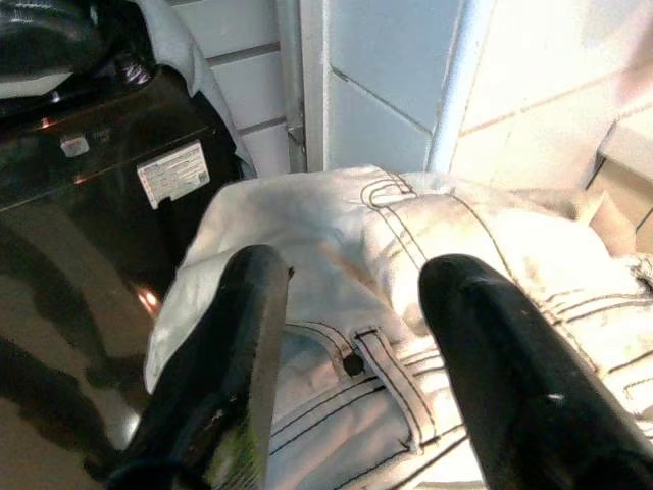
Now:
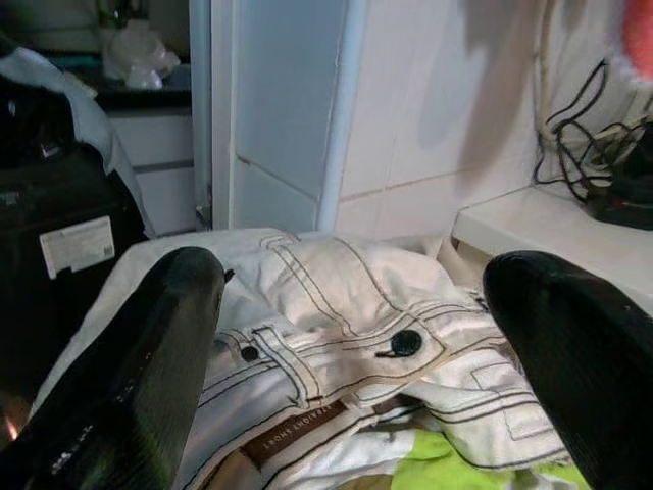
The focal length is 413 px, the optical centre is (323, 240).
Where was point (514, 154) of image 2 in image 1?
out of view
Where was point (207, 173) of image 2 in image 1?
[298, 87]
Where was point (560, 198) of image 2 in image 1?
out of view
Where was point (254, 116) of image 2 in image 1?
[352, 19]
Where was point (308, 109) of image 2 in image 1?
[426, 12]
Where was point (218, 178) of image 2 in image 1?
[311, 95]
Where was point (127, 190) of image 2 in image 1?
[214, 111]
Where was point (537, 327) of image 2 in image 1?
on the gripper
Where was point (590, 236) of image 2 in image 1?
out of view
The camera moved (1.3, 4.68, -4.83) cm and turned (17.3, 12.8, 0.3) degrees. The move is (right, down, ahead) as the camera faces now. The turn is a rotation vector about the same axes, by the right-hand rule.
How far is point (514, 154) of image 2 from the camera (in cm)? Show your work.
Match in image 1: out of view, so can't triangulate
Estimated depth ≈ 49.4 cm
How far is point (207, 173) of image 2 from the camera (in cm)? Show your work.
Match in image 1: (298, 87)
Lens distortion: small
With the camera's turn undone = (298, 87) rotated by (-17.3, -12.8, -0.3) degrees = (206, 216)
Shift in y = 216 - 173 = 43 px
Pixels from centre = 216 - 240 = -24 px
Depth = (focal length * move down - pixels from centre * move ahead) / shift = (413 * 4.68 - (-24) * (-4.83)) / 43 = (1932.84 - 115.92) / 43 = 1816.92 / 43 = 42.3 cm
